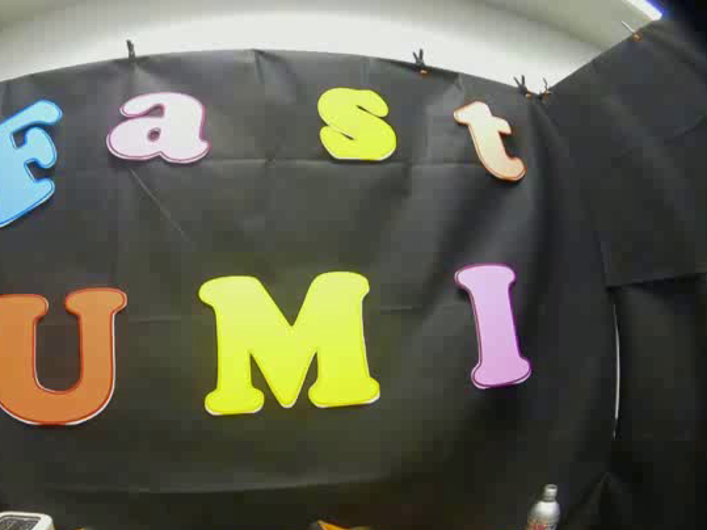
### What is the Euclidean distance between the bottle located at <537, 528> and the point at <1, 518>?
887mm

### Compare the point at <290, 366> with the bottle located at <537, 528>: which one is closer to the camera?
the bottle located at <537, 528>

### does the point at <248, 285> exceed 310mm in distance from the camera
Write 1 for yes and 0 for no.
1

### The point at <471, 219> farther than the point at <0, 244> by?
357mm

